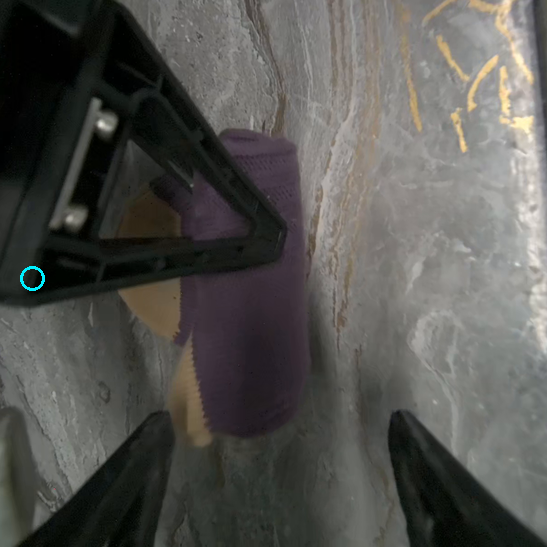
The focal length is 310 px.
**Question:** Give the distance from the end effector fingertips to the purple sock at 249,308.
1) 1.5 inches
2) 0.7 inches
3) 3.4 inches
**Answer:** 1)

